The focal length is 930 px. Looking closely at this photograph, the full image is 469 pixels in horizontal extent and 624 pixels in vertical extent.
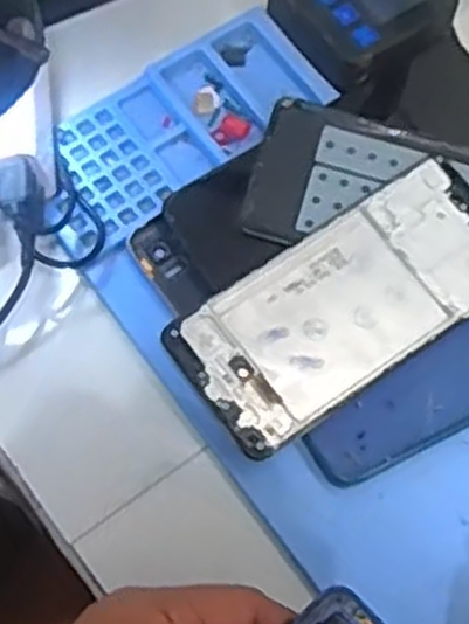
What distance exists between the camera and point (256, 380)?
38.9cm

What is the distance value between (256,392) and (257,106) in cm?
15.3

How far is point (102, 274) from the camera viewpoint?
1.401 ft

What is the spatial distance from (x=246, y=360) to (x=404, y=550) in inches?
4.05

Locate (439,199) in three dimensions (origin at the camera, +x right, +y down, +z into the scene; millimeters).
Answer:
(91, -49, 430)

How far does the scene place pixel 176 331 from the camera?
395mm

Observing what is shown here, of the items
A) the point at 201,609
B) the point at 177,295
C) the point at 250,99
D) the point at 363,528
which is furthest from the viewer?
the point at 250,99

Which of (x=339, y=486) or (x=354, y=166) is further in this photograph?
(x=354, y=166)

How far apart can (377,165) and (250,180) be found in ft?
0.193

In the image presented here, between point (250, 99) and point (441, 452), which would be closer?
point (441, 452)

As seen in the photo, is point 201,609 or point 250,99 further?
point 250,99

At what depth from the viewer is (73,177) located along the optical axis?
442 mm

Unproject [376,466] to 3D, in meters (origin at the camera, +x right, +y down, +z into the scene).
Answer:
(0.060, 0.066, 0.393)

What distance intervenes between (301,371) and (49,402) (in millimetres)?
112

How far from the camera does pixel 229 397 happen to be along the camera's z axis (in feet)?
1.269

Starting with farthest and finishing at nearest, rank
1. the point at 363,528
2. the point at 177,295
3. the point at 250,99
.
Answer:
1. the point at 250,99
2. the point at 177,295
3. the point at 363,528

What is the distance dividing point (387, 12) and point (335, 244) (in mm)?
120

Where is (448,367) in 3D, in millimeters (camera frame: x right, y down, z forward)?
(93, 25, 409)

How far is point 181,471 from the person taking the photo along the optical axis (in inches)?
15.65

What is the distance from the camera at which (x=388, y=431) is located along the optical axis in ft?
1.309

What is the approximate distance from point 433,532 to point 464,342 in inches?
3.33

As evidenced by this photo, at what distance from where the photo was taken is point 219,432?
39.2 cm

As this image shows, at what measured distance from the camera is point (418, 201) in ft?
1.410
